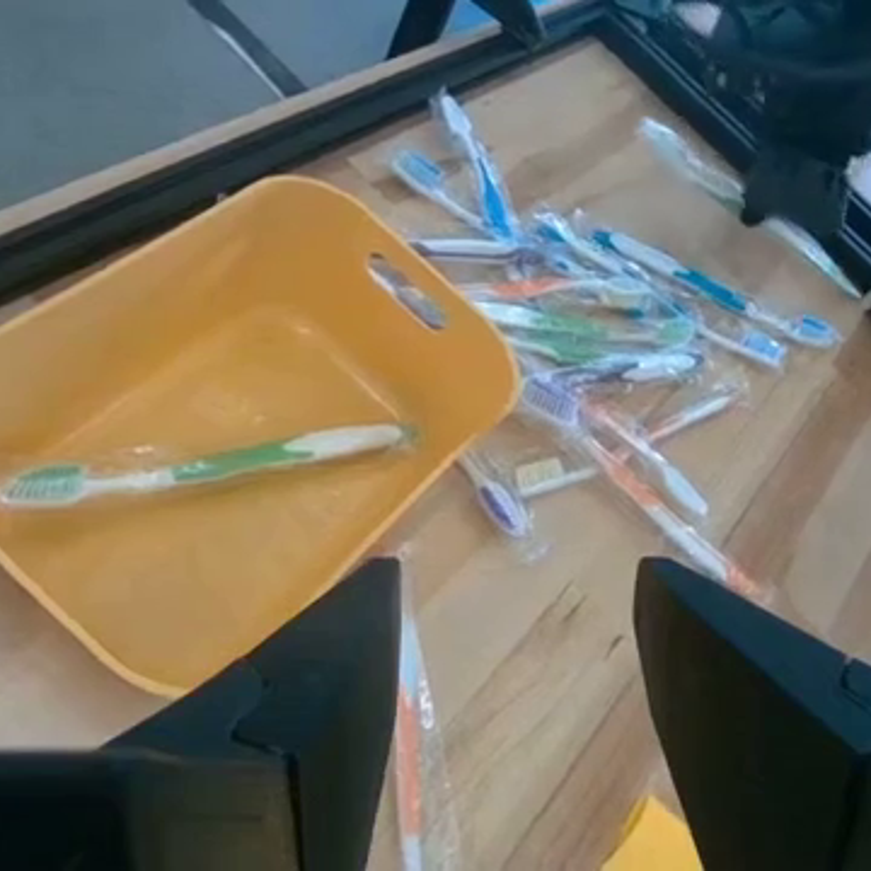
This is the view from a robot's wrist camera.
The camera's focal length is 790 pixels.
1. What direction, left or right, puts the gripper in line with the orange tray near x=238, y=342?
left
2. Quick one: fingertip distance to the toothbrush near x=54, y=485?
0.245 metres from the fingertips.
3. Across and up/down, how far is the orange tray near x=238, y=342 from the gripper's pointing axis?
You'd move 0.120 metres left and 0.029 metres down.
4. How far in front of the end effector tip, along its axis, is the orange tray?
0.279 metres forward.
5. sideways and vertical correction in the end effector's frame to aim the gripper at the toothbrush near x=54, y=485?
It's 0.163 metres left and 0.059 metres down in the gripper's frame.
